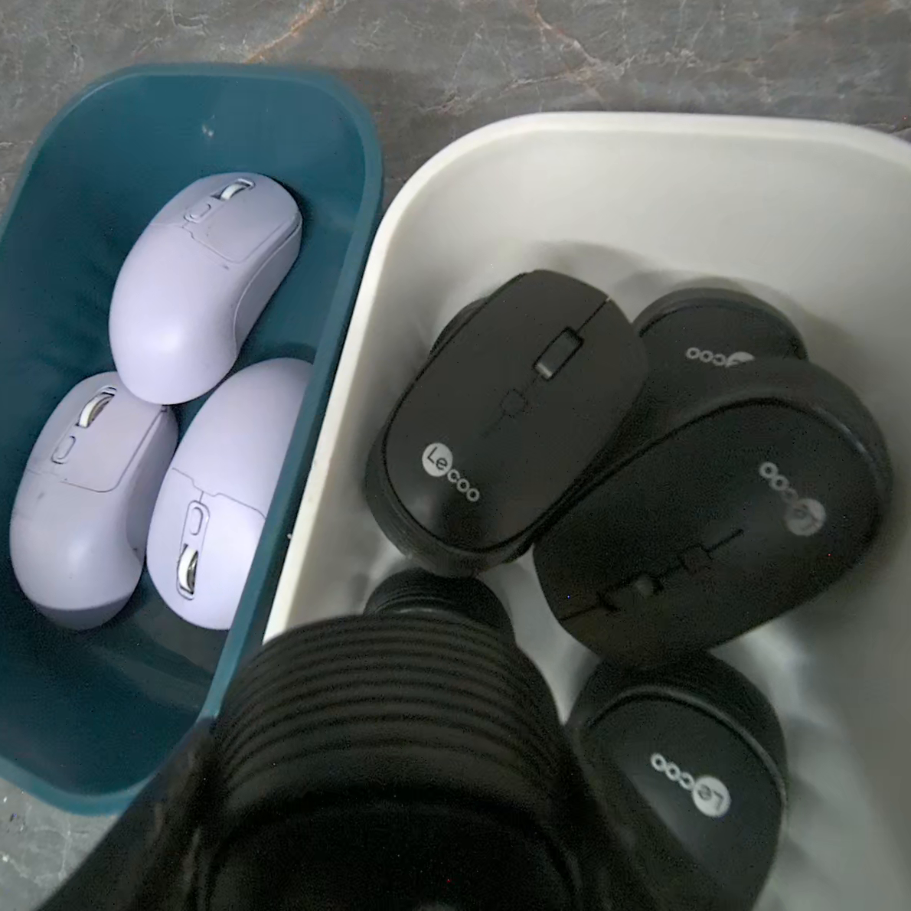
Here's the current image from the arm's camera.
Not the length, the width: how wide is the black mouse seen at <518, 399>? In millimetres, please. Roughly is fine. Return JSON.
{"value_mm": 55}
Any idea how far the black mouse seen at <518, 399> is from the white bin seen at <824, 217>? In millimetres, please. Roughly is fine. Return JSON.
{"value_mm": 98}
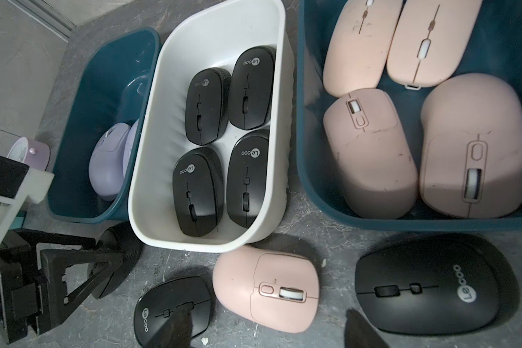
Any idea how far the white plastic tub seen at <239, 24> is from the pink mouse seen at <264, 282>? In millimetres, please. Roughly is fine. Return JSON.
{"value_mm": 256}
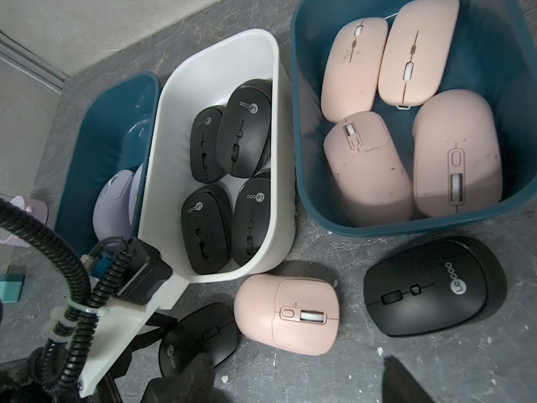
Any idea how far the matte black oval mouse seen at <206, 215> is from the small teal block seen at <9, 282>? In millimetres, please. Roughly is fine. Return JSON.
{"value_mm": 443}
